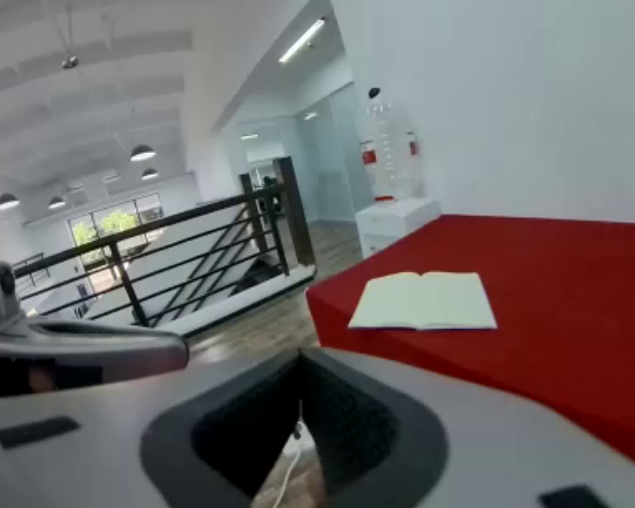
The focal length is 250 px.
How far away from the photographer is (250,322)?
217.5 centimetres

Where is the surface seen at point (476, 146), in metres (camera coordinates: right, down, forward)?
(0.660, -0.420, 0.889)

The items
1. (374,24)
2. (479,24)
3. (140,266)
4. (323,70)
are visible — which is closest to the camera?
(479,24)

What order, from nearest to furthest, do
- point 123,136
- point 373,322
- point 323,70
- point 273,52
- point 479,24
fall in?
point 373,322 < point 479,24 < point 273,52 < point 323,70 < point 123,136

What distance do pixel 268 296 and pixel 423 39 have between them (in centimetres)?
234.2

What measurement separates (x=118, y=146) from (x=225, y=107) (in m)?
4.041

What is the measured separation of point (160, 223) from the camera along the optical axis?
186.9 centimetres

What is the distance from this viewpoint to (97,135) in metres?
4.218

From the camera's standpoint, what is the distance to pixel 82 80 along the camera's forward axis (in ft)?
8.610

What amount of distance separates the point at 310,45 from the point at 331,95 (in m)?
1.050

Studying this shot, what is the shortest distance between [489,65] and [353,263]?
239.7 cm

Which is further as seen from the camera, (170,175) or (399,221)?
(170,175)

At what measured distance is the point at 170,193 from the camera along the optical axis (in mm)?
5387

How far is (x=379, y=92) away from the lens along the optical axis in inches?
39.88

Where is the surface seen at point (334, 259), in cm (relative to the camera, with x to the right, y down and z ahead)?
(22.2, 7.6, 317.5)

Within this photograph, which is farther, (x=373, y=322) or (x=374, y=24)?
(x=374, y=24)

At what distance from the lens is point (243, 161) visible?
438.4cm

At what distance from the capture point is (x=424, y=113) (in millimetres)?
1007

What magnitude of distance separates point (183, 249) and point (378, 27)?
2.772m

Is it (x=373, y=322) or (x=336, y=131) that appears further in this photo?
(x=336, y=131)

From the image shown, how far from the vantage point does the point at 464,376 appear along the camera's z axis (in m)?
0.373

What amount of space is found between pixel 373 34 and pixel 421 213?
0.960 metres

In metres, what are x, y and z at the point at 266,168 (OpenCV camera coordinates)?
(-1.090, -1.856, 5.145)
